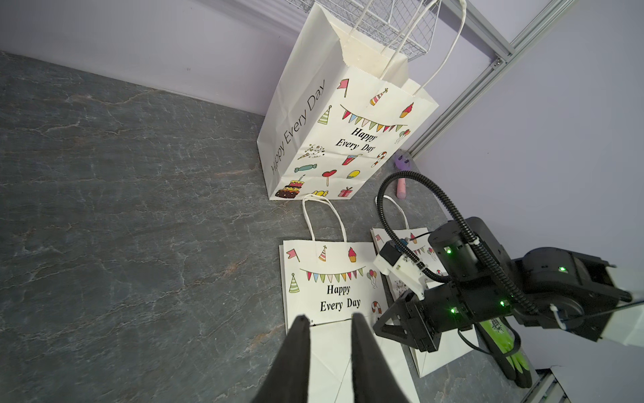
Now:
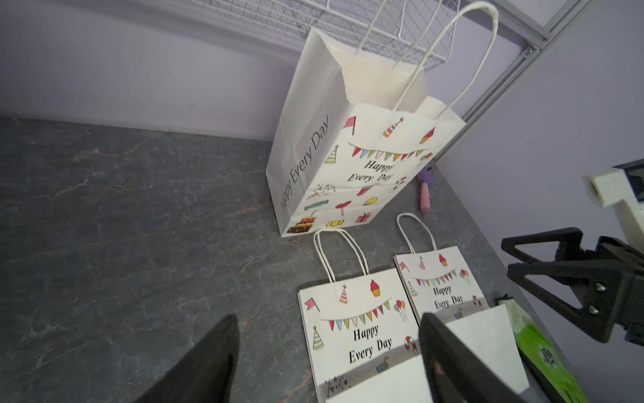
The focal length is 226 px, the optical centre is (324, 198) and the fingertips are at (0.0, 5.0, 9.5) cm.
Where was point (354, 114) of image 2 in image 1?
[348, 76]
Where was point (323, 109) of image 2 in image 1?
[320, 74]
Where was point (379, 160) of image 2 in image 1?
[364, 128]
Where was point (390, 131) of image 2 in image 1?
[376, 100]
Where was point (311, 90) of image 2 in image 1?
[310, 58]
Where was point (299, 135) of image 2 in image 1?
[295, 99]
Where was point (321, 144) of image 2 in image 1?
[316, 105]
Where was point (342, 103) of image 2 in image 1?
[339, 65]
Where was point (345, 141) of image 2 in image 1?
[337, 102]
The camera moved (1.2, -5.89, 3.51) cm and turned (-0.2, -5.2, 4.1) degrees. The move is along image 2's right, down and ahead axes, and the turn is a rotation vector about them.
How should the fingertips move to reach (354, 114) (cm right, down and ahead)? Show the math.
In image 1: (348, 76)
Lens distortion: small, but non-square pixels can throw off triangulation
Estimated depth: about 22.8 cm
Right of the camera: about 3.0 cm
Down from the camera: about -7.9 cm
Offset = (right, down, depth) - fingertips = (3.0, -7.9, 22.8) - (0.0, 5.0, 9.5) = (3.0, -12.9, 13.3) cm
Is that point where the fingertips would close? no
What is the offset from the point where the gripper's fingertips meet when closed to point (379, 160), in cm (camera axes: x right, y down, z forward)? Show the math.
In image 1: (364, 128)
Lens distortion: small, but non-square pixels can throw off triangulation
Estimated depth: about 30.2 cm
Right of the camera: about 7.3 cm
Down from the camera: about -4.8 cm
Offset = (right, down, depth) - fingertips = (7.3, -4.8, 30.2) - (0.0, 5.0, 9.5) = (7.3, -9.8, 20.7) cm
Is that point where the fingertips would close? no
